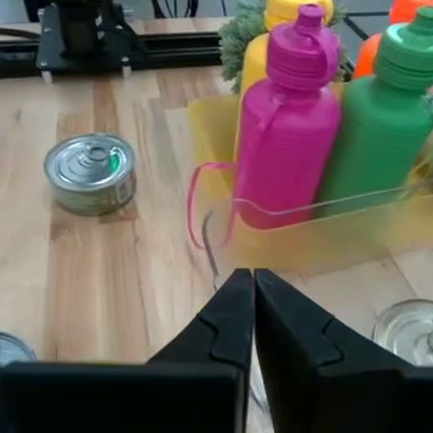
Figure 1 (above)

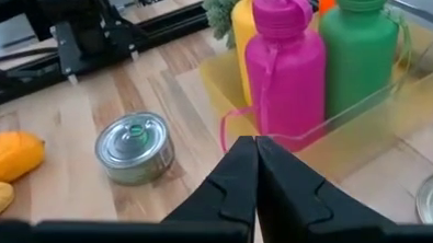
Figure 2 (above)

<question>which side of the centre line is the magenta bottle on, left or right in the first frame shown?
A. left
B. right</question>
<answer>B. right</answer>
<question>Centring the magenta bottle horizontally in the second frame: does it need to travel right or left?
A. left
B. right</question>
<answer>A. left</answer>
